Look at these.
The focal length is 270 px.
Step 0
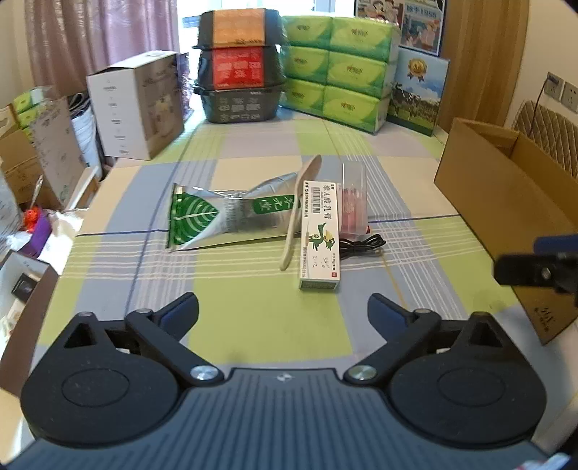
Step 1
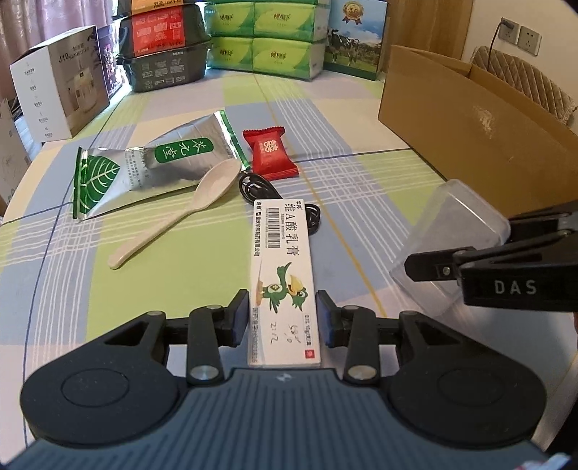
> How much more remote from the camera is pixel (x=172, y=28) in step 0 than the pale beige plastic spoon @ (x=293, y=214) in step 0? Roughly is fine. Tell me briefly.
0.67 m more distance.
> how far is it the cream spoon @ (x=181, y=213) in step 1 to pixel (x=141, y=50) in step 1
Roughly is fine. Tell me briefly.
0.39 m
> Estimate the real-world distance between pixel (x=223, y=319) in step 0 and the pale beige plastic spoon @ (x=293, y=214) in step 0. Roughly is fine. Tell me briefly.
Looks like 0.14 m.
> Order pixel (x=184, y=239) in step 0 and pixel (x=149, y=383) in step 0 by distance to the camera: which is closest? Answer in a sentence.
That would be pixel (x=149, y=383) in step 0.
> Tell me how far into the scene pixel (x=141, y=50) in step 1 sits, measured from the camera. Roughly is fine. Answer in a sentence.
It's 0.37 m away.
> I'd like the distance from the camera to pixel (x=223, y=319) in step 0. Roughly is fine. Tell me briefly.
About 0.24 m from the camera.
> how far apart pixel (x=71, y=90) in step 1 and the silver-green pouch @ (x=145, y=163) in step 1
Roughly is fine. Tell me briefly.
Close to 0.28 m.
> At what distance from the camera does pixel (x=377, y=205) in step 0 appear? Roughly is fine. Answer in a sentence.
That's 0.37 m.
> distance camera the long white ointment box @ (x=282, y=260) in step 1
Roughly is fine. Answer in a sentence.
It's 0.16 m away.
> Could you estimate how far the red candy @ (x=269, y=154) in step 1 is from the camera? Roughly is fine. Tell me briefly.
Approximately 0.27 m.
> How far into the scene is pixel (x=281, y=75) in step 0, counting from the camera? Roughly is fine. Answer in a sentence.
It's 0.51 m away.
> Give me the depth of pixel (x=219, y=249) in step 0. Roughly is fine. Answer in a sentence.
It's about 0.30 m away.
